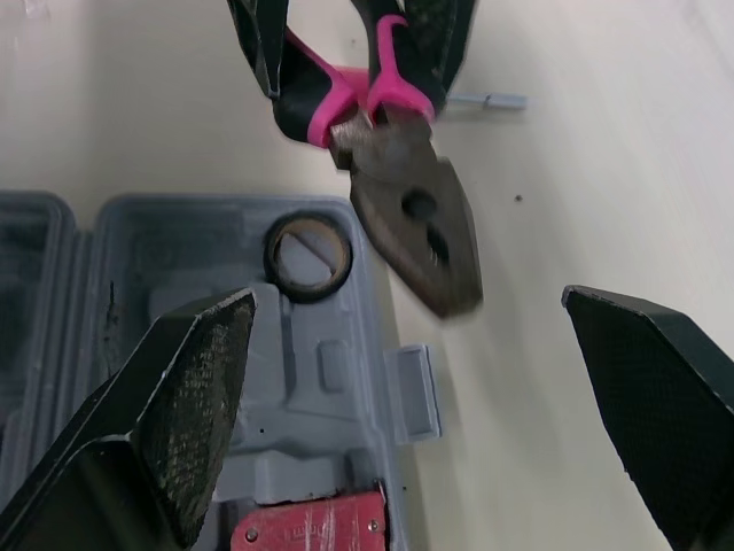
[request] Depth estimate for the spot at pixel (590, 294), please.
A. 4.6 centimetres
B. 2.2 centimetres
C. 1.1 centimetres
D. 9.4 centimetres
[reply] D. 9.4 centimetres
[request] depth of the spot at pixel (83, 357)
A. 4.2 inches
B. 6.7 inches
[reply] B. 6.7 inches
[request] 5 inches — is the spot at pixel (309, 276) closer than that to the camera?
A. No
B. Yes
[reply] A. No
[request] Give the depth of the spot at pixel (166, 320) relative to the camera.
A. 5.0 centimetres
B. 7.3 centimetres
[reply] B. 7.3 centimetres
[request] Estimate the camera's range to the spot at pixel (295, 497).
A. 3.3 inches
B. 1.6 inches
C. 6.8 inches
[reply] C. 6.8 inches
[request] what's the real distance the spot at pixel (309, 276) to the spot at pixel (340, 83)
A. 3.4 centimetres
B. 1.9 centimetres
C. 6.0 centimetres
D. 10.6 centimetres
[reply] D. 10.6 centimetres
